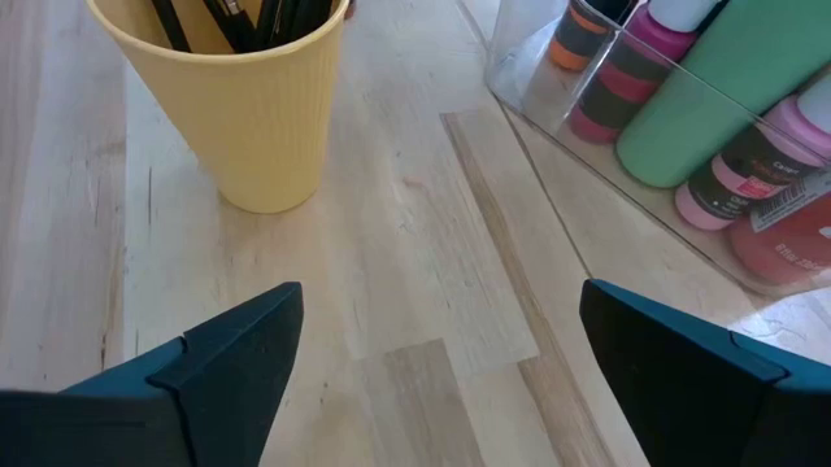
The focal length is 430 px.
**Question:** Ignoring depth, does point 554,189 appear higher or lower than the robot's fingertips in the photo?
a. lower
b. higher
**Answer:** b

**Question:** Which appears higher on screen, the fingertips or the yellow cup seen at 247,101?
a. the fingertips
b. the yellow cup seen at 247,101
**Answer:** b

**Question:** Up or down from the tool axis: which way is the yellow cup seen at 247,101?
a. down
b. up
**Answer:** b

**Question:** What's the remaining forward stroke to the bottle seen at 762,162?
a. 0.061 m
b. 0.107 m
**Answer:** b

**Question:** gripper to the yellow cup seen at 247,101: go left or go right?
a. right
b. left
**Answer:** b

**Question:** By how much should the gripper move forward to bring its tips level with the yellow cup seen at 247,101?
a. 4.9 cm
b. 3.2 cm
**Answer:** a

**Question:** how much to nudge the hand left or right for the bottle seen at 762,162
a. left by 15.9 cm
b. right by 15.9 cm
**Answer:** b

